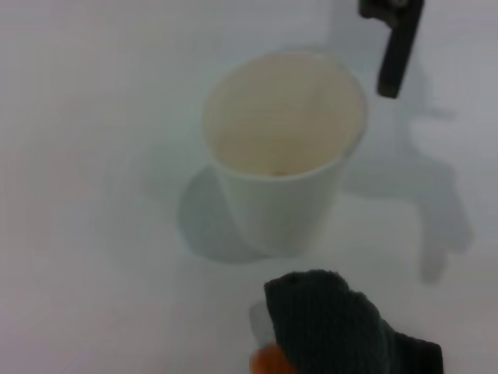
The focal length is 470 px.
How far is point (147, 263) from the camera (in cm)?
25.4
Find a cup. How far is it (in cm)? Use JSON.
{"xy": [284, 120], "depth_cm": 23.6}
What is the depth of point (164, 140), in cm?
30.4
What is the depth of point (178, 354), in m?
0.225
